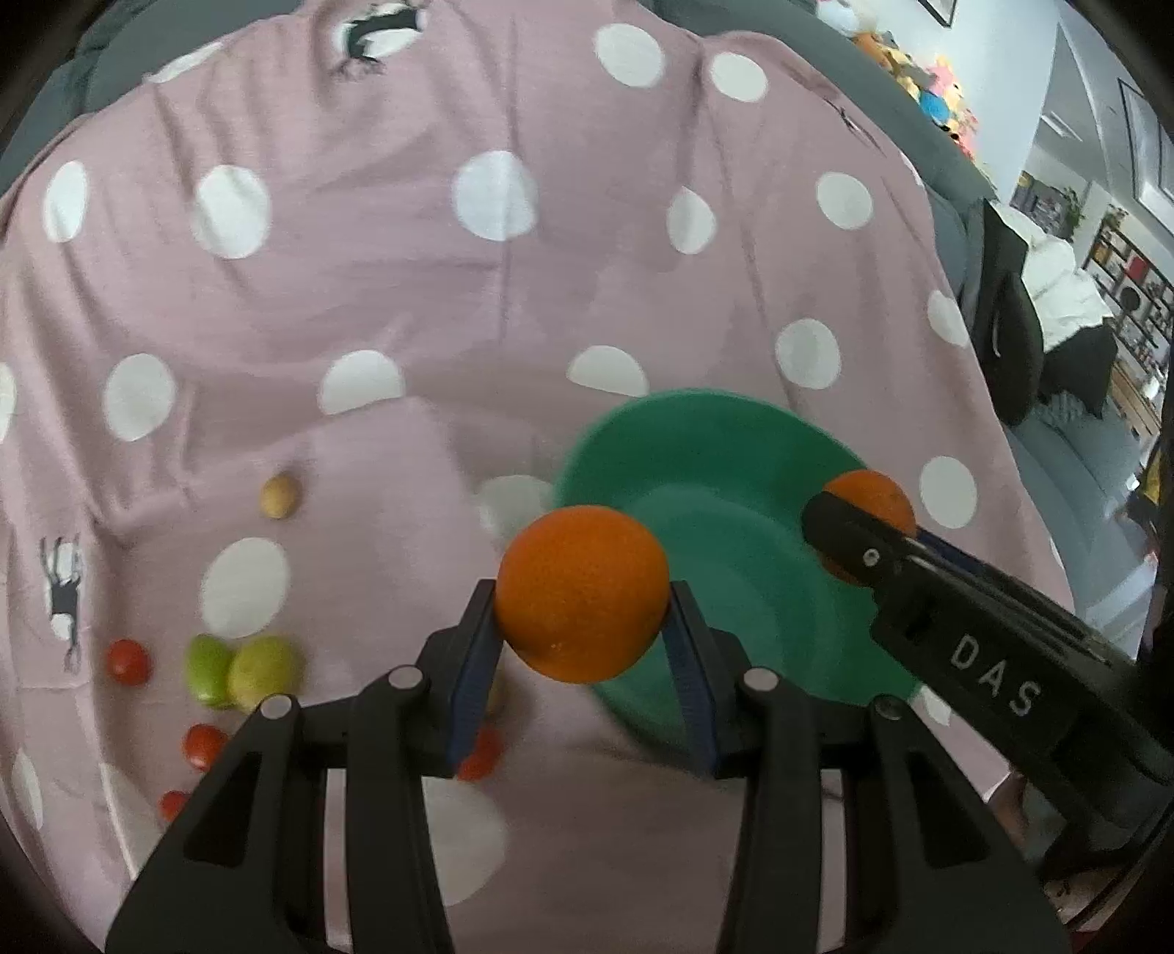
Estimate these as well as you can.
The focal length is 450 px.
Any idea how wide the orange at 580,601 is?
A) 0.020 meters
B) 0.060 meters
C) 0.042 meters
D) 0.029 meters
C)
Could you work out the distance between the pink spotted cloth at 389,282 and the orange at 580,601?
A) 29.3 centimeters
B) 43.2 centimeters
A)
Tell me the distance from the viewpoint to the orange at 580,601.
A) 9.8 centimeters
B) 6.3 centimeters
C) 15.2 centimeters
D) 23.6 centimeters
A)
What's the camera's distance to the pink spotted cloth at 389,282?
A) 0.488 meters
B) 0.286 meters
B)
